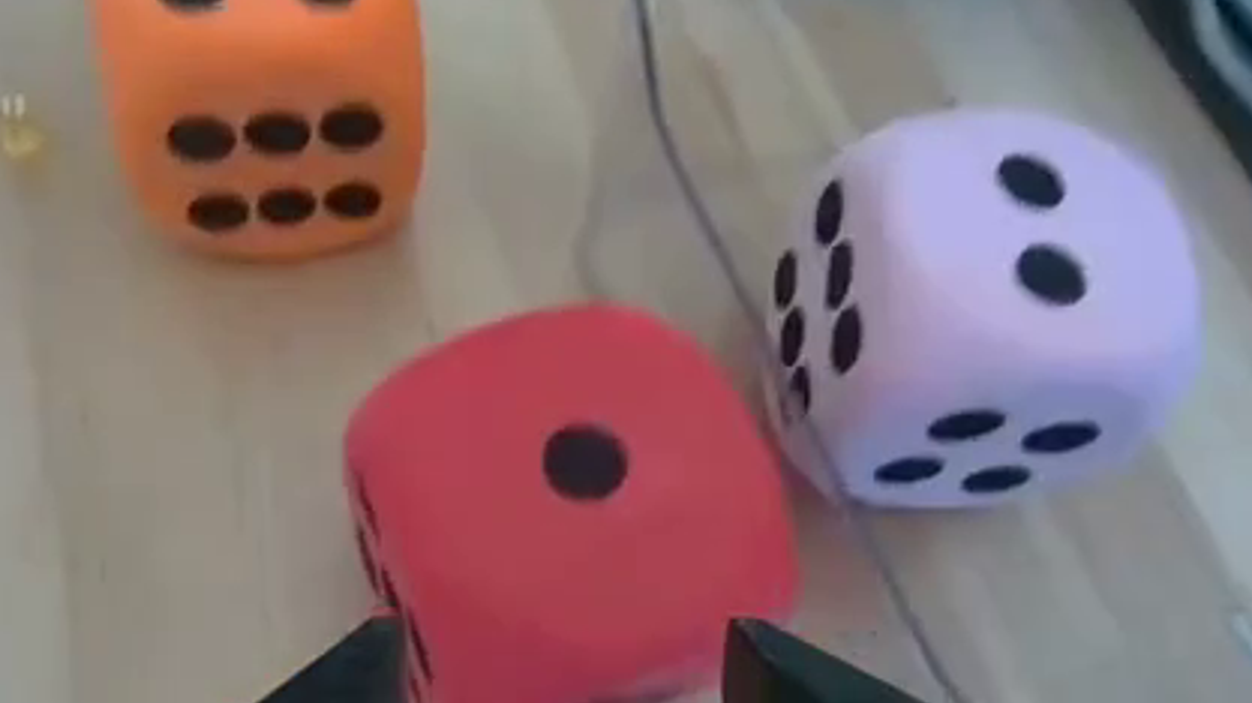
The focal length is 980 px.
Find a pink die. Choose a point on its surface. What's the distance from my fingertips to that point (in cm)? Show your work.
Where the fingertips would meet: pixel (581, 661), depth ≈ 10.9 cm
Pink die: pixel (989, 304), depth ≈ 21.9 cm
Ahead = object depth − fingertip depth = 21.9 − 10.9 = 11.0 cm
Right of the fingertips ≈ 10.3 cm
Down from the fingertips ≈ -6.1 cm
Straight-line distance = √(ahead² + right² + down²) = √(11.0² + 10.3² + (-6.1)²) = 16.3 cm
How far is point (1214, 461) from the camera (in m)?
0.304
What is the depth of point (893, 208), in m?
0.229
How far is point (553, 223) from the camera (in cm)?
31.4
